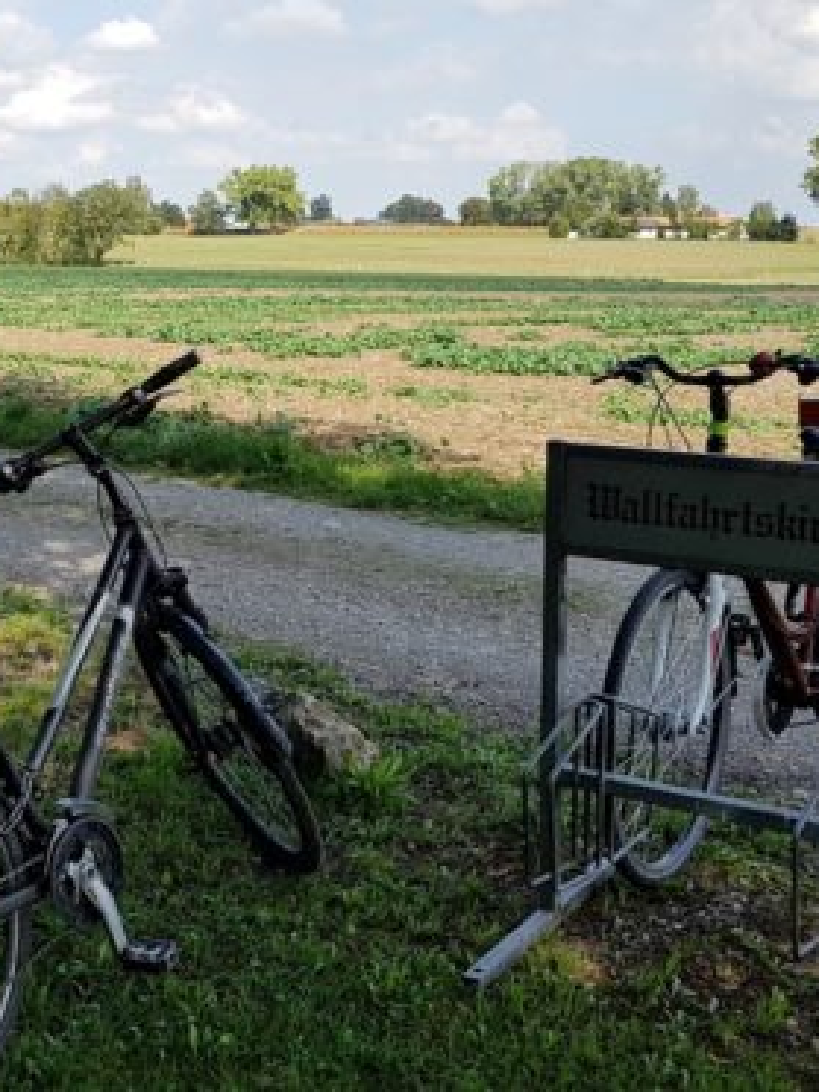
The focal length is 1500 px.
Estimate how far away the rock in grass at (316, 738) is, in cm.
510.9
